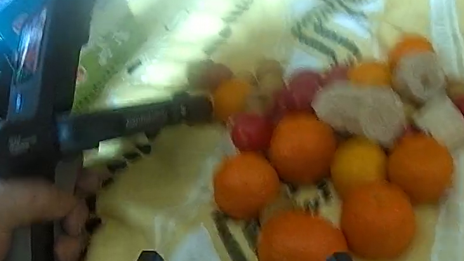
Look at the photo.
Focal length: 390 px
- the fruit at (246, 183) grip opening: 4.2 cm
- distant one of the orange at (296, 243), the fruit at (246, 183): the fruit
